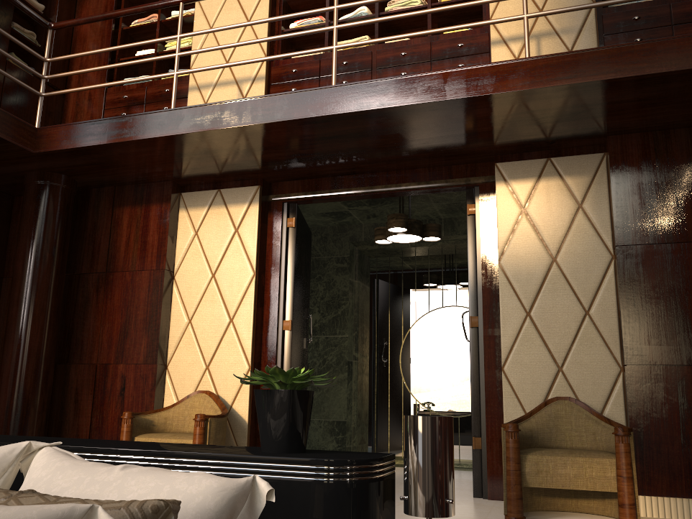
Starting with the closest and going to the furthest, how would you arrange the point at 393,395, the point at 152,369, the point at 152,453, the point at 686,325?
the point at 152,453 < the point at 686,325 < the point at 152,369 < the point at 393,395

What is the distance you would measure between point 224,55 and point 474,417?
2945 mm

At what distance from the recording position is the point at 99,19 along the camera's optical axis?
3948mm

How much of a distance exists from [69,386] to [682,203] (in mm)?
3804

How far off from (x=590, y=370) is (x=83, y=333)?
3.15 m

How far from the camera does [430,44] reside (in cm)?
405

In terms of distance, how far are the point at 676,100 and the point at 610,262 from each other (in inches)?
33.9

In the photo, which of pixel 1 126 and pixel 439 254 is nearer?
pixel 1 126

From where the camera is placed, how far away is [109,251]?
170 inches

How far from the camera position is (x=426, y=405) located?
5.42 metres

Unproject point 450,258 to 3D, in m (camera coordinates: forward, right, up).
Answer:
(5.62, 0.92, 0.01)

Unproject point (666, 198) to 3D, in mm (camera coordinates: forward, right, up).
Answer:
(3278, 1639, 311)

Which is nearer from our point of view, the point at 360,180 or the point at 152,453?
the point at 152,453

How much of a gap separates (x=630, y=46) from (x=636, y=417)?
174 cm

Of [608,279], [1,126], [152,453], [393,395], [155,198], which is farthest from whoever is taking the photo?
[393,395]

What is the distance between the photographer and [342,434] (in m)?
5.26

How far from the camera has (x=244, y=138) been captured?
3.56 metres

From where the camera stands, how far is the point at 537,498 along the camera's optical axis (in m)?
3.13

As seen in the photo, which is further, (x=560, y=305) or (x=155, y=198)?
(x=155, y=198)

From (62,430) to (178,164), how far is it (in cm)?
188

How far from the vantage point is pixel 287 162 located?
3.91 m

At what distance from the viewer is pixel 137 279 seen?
418cm

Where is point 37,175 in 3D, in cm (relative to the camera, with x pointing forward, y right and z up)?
(413, -201, 55)
